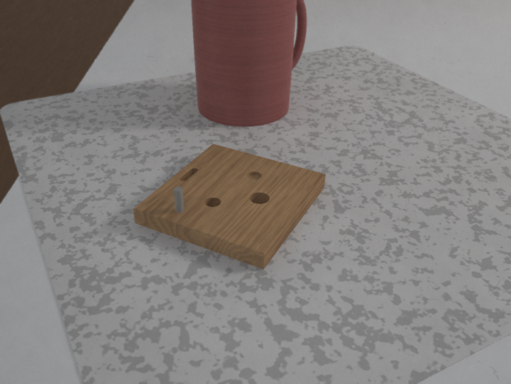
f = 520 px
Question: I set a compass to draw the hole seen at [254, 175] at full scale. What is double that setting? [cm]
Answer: 1.1

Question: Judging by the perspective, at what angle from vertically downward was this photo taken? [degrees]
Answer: 56

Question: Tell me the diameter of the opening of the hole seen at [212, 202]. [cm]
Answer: 1.1

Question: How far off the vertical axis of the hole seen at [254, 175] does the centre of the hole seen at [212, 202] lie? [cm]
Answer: 4.6

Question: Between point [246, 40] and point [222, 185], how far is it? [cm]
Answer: 14.0

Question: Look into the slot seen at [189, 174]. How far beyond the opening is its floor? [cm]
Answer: 0.5

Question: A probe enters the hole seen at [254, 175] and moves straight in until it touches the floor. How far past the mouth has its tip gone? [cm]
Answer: 0.3

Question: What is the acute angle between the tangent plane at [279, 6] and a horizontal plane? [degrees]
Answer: 90

